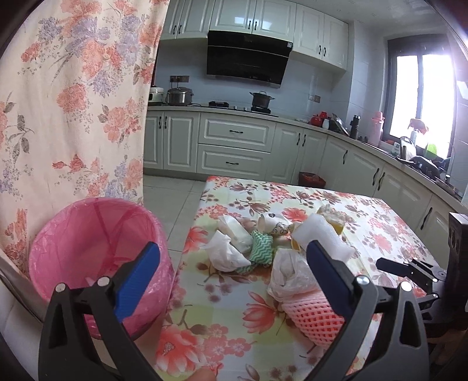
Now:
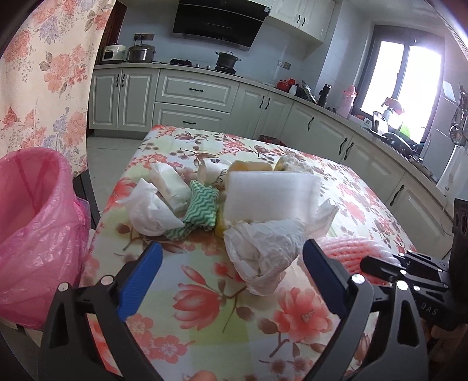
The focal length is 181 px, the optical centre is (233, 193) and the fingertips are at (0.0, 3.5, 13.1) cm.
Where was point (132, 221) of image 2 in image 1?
[212, 261]
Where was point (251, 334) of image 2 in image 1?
[295, 336]
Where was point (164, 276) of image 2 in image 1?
[235, 298]
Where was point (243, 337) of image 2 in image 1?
[289, 338]
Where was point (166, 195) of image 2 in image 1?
[234, 241]
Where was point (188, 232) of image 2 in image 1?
[252, 268]
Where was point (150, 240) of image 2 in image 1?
[224, 274]
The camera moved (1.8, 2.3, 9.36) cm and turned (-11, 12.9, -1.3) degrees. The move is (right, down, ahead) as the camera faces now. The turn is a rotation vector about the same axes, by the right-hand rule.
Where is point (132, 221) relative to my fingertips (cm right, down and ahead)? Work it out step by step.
Same point in image 1: (212, 261)
Lens distortion: too large to triangulate
Depth ≈ 18.0 cm
Right of the camera ≈ -11.3 cm
Down from the camera ≈ 3.2 cm
From the fingertips = (right, down, depth) - fingertips = (-11.3, 3.2, 18.0) - (0.0, 3.5, 13.1) = (-11.3, -0.3, 4.9) cm
Between the fingers? no
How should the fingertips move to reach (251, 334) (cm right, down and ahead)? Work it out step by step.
Same point in image 1: (295, 336)
Lens distortion: too large to triangulate
Depth ≈ 14.0 cm
Right of the camera ≈ 1.8 cm
Down from the camera ≈ 14.1 cm
From the fingertips = (right, down, depth) - fingertips = (1.8, 14.1, 14.0) - (0.0, 3.5, 13.1) = (1.8, 10.6, 0.9) cm
Between the fingers? no
